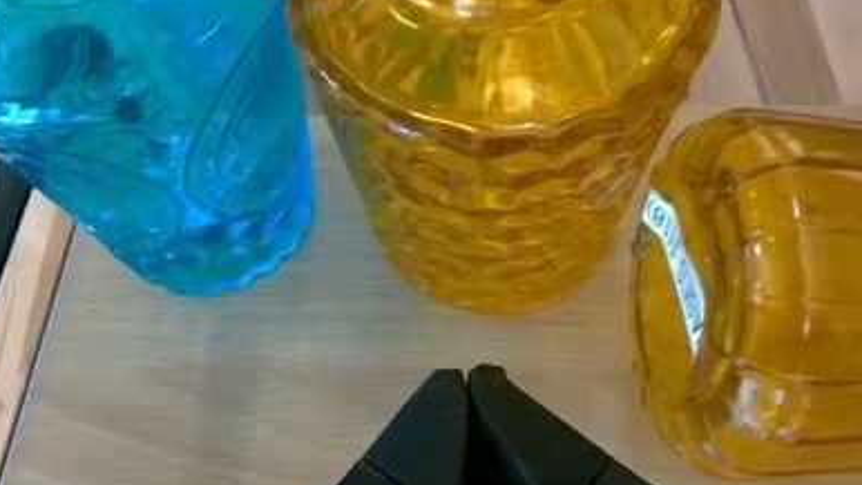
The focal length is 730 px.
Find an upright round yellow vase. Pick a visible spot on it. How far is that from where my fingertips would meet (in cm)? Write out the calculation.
Where the fingertips would meet: at (471, 403), depth: about 11.0 cm
Upright round yellow vase: at (501, 81), depth: about 11.3 cm
Ahead = object depth - fingertip depth = 11.3 - 11.0 = 0.3 cm
Right of the fingertips: about 0.5 cm
Down from the fingertips: about -5.0 cm
Straight-line distance = sqrt(ahead^2 + right^2 + down^2) = sqrt(0.3^2 + 0.5^2 + (-5.0)^2) = 5.0 cm
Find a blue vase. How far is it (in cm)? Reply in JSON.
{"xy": [132, 70], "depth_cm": 12.1}
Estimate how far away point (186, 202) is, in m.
0.146
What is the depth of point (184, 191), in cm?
14.3
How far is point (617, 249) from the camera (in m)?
0.179
